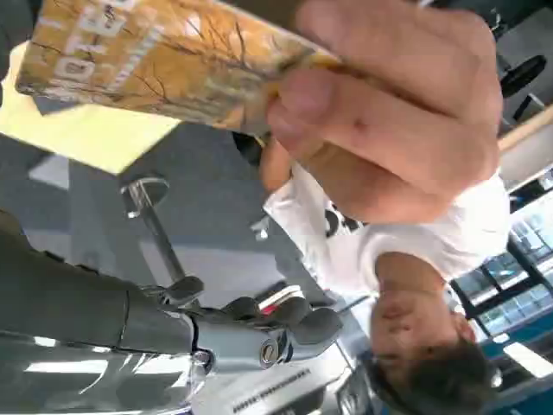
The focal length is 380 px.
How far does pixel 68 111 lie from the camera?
0.431 meters

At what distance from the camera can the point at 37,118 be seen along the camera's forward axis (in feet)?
1.347

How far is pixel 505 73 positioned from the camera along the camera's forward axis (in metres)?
2.485

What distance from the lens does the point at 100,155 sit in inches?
20.96
